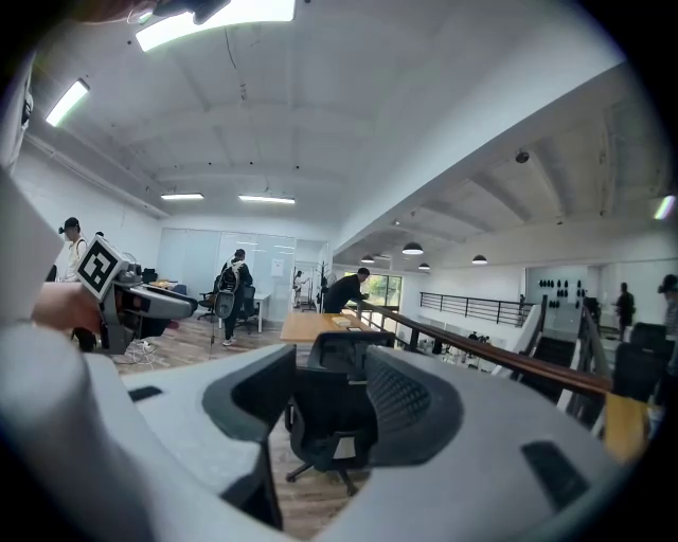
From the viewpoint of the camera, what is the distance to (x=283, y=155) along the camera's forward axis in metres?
2.808

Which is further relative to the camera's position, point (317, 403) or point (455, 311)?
point (455, 311)

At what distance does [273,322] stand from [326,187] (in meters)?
3.754

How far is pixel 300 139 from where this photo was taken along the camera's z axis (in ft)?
7.895

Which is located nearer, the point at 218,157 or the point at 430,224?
the point at 218,157

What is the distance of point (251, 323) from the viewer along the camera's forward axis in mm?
3642

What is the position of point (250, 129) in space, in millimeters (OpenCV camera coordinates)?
(-1436, -2488, 2096)

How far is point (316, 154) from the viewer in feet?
9.155

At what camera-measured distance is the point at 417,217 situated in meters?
4.766

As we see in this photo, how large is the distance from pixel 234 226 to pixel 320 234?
7.937ft

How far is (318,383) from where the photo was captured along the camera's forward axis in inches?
18.39

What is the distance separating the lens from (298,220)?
14.138 feet

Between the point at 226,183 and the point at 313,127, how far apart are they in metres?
2.781

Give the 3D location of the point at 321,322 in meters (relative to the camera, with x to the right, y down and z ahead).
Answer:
(-0.127, 0.652, 1.923)

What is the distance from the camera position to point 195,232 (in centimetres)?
368.3

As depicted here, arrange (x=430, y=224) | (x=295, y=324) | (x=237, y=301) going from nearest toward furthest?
(x=295, y=324) < (x=237, y=301) < (x=430, y=224)

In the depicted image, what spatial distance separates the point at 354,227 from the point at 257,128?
2.535 m

